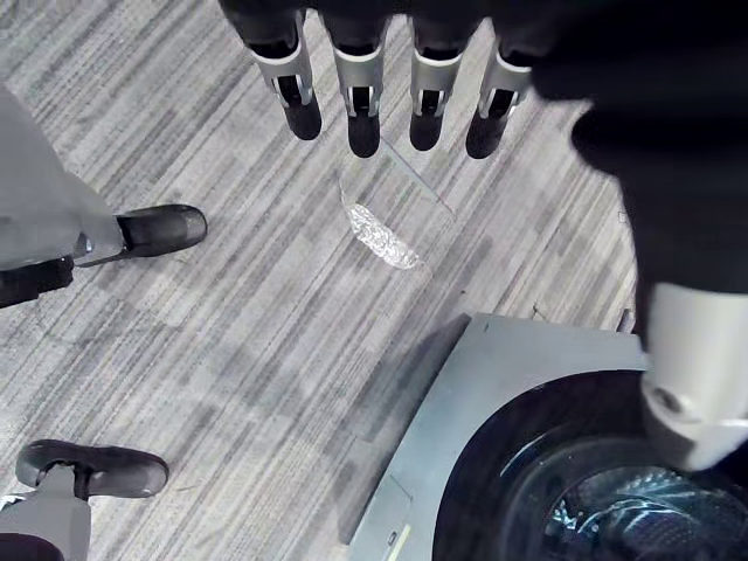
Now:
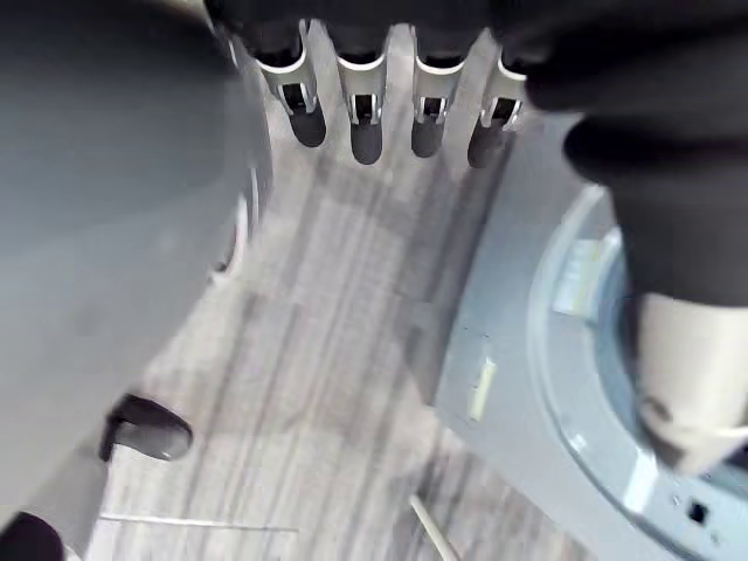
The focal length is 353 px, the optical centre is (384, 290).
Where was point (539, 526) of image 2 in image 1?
out of view
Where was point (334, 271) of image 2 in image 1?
[295, 398]
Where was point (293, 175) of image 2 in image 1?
[287, 310]
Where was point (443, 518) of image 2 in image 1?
out of view
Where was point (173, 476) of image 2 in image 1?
out of view
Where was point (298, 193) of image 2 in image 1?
[286, 325]
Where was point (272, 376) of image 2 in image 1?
[205, 488]
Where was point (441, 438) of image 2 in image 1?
out of view
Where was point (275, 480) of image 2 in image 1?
out of view
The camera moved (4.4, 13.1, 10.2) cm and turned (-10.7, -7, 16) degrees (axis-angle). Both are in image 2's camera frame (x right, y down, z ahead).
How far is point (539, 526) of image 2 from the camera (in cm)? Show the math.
Same point in image 1: out of view, so can't triangulate
Estimated depth ~ 82.1 cm
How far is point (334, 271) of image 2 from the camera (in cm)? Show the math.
Same point in image 1: (295, 398)
Lens distortion: small
Corrected for the turn = (295, 398) rotated by (10.7, 7, -16) degrees = (364, 342)
Parallax in y = 342 - 271 = 71 px
Pixels from centre = 342 - 290 = 52 px
Depth = (focal length * move down - pixels from centre * move ahead) / parallax = (353 * 13.1 - 52 * 10.2) / 71 = (4624.3 - 530.4) / 71 = 4093.9 / 71 = 57.7 cm
